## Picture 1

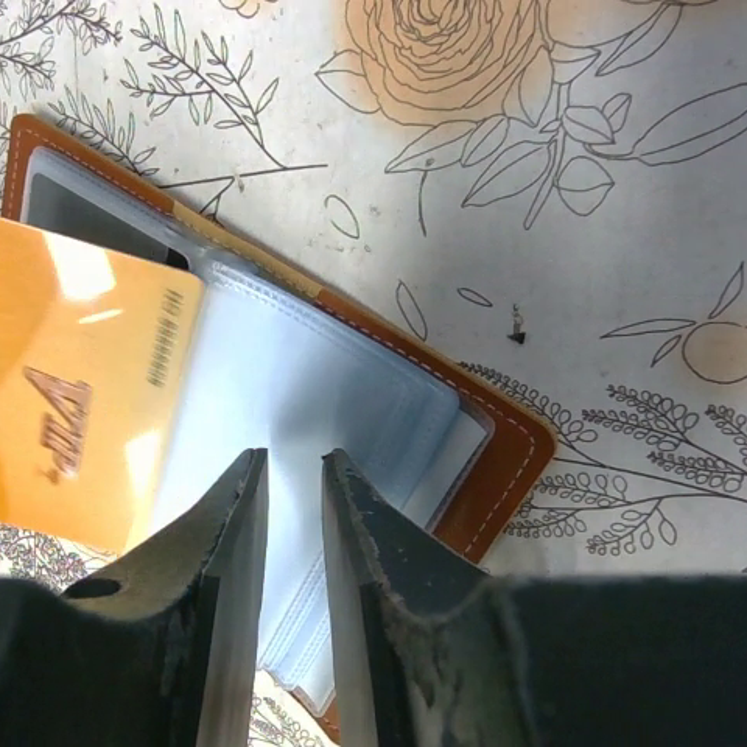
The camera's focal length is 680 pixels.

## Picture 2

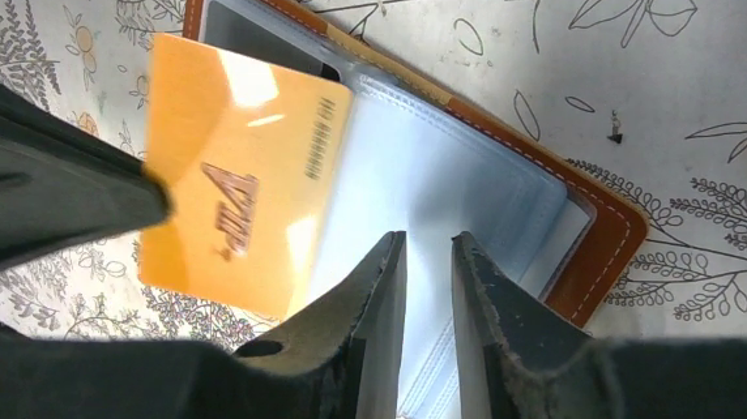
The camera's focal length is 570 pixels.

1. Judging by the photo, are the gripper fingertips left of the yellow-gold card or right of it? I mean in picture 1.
right
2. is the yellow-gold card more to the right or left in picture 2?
left
